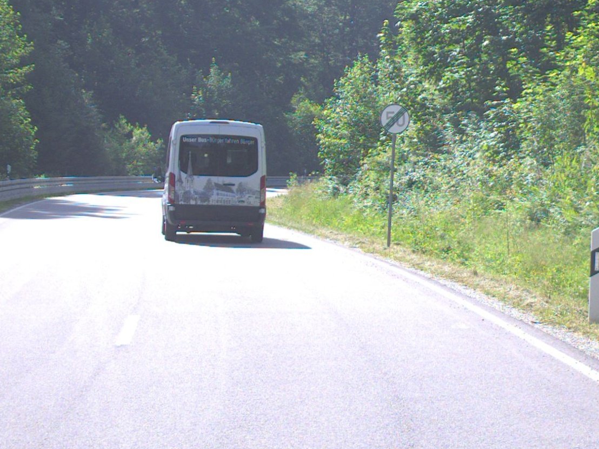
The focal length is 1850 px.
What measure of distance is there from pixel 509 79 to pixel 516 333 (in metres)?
31.8

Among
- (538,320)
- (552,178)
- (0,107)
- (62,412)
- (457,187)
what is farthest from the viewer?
(0,107)

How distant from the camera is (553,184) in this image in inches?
1427

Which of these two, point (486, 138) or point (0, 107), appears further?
point (0, 107)

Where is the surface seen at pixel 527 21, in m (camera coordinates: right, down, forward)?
(5.67, -5.01, 45.74)

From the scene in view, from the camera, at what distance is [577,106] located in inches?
1437

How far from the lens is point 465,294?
22.2 metres

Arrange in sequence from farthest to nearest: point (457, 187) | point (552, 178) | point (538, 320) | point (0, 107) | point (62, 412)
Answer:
1. point (0, 107)
2. point (457, 187)
3. point (552, 178)
4. point (538, 320)
5. point (62, 412)

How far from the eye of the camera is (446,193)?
45.9 meters

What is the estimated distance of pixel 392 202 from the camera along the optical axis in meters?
50.0

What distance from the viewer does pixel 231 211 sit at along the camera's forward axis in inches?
1421

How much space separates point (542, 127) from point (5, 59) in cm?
4090

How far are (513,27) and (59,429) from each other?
42.2 m

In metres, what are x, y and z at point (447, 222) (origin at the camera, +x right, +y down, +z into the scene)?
(3.21, -0.05, 40.02)

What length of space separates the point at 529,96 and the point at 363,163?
2477cm

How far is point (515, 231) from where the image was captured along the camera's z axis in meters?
34.0

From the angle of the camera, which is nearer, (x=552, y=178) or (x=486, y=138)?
(x=552, y=178)

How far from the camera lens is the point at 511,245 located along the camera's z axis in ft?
104

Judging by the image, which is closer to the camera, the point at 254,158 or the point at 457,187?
the point at 254,158

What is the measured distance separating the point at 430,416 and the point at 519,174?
28.6 meters

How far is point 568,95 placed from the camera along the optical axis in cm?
4016

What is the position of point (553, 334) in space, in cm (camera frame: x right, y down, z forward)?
(237, 102, 1721)

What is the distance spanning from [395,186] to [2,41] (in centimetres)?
2726
